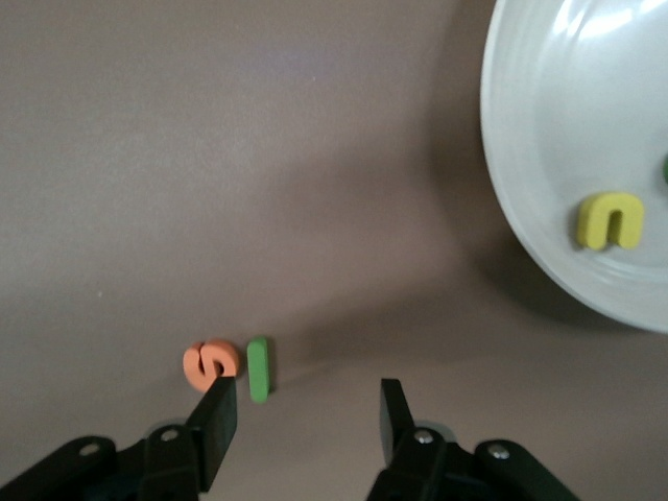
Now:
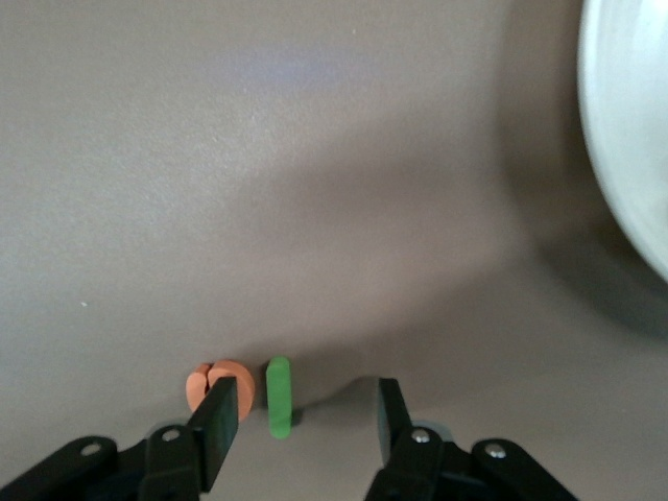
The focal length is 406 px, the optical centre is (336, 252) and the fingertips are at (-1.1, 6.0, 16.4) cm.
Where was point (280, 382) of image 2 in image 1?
[260, 356]
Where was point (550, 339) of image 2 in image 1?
[482, 327]
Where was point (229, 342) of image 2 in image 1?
[218, 325]
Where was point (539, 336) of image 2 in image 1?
[473, 324]
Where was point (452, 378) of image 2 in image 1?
[405, 358]
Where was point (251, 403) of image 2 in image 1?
[235, 375]
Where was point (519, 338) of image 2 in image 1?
[457, 326]
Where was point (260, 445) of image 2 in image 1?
[242, 409]
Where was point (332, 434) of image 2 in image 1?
[303, 399]
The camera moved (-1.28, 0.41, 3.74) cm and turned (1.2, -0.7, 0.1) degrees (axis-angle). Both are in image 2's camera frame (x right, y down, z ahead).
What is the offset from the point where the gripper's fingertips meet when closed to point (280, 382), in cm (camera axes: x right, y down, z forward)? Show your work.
In image 1: (260, 356)
Lens distortion: small
Without the rotation = (260, 356) rotated by (-1.2, 0.7, -0.1) degrees = (265, 365)
Disparity in y = 365 - 382 = -17 px
Pixels from centre = 365 - 252 = 113 px
Depth = (focal length * move down - pixels from centre * move ahead) / disparity = (406 * 0.41 - 113 * 3.74) / (-17) = (166.46 - 422.62) / (-17) = -256.16 / (-17) = 15.1 cm
Right of the camera = (x - centre x) * depth / focal length = (280 - 336) * 15.1 / 406 = -2.1 cm
Down from the camera = (y - centre y) * depth / focal length = (382 - 252) * 15.1 / 406 = 4.8 cm
From the fingertips = (right, down, depth) - fingertips = (-2.1, 4.8, 15.1) - (-1.1, 6.0, 16.4) = (-1.0, -1.2, -1.3) cm
Between the fingers? maybe
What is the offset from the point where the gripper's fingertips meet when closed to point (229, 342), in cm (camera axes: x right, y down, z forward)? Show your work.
In image 1: (218, 325)
Lens distortion: small
Without the rotation = (218, 325) rotated by (-1.2, 0.7, -0.1) degrees = (223, 334)
Disparity in y = 334 - 342 = -8 px, too small to triangulate
Depth: about 16.1 cm
Right of the camera = (x - centre x) * depth / focal length = (229 - 336) * 16.1 / 406 = -4.2 cm
Down from the camera = (y - centre y) * depth / focal length = (342 - 252) * 16.1 / 406 = 3.6 cm
From the fingertips = (right, down, depth) - fingertips = (-4.2, 3.6, 16.1) - (-1.1, 6.0, 16.4) = (-3.1, -2.4, -0.3) cm
Between the fingers? no
